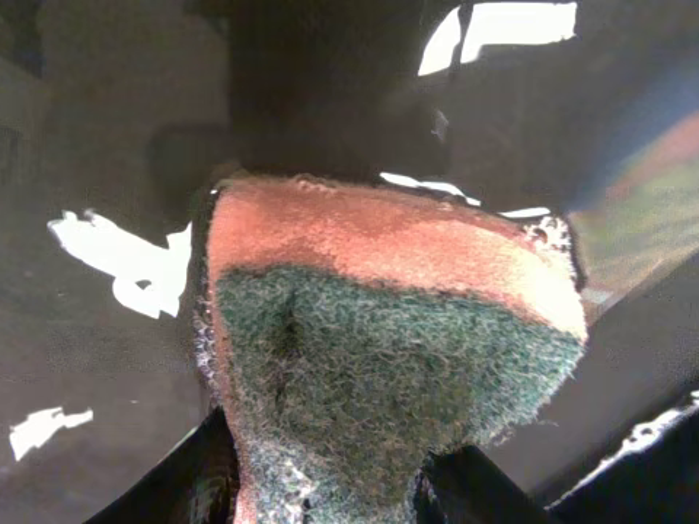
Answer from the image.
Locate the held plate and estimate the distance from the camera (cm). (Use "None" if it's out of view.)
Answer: None
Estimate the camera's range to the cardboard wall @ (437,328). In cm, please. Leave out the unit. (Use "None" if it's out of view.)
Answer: None
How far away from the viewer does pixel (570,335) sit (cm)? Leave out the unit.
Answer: 6.2
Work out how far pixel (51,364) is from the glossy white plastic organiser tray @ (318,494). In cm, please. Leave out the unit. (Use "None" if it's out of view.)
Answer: None
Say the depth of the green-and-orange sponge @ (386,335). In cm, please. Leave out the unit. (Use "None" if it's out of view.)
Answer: 6.1
